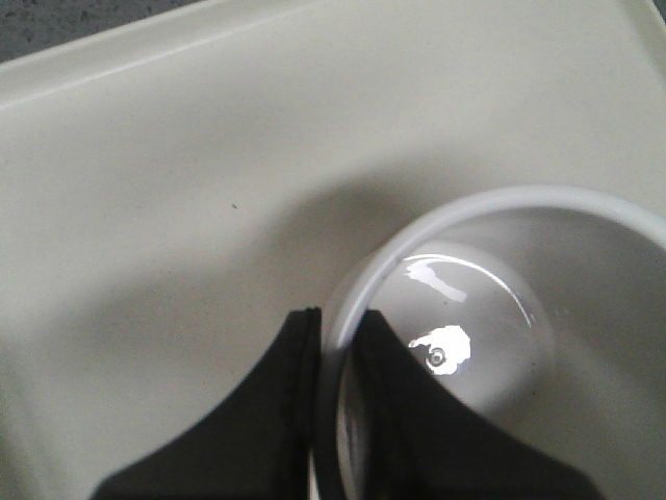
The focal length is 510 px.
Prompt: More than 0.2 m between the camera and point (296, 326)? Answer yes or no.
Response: No

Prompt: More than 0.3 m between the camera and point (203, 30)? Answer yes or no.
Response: No

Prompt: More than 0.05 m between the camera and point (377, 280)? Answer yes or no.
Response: Yes

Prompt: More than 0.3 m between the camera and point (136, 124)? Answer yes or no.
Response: No

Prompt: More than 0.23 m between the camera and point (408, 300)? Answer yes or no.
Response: No

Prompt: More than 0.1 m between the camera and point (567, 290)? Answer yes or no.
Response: Yes

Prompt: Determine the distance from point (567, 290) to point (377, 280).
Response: Around 0.078 m

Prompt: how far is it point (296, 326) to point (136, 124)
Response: Around 0.116 m

